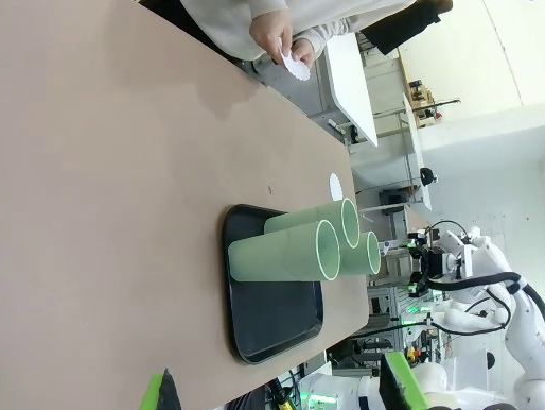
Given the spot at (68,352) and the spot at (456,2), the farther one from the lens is the spot at (456,2).
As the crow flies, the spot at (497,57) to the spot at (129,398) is 550 cm.
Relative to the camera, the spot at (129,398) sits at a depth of 38 cm.
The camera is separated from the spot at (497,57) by 429 cm.
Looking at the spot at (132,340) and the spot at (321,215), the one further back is the spot at (321,215).
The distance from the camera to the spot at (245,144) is 69 cm.
